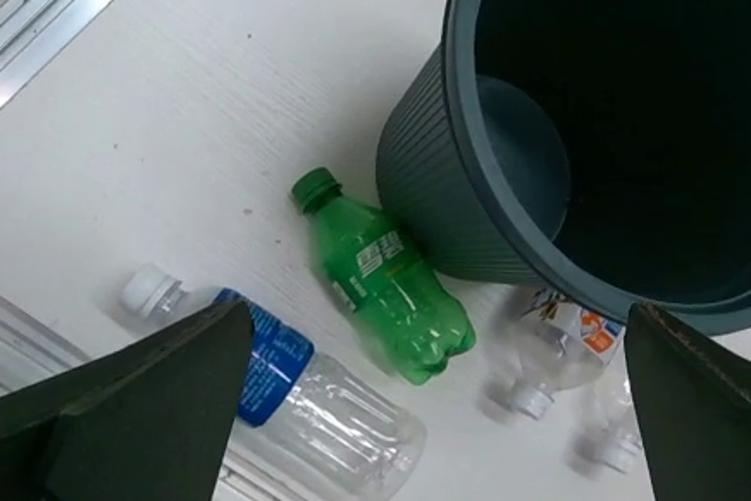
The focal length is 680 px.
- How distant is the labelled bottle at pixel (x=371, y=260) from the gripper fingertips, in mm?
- 291 mm
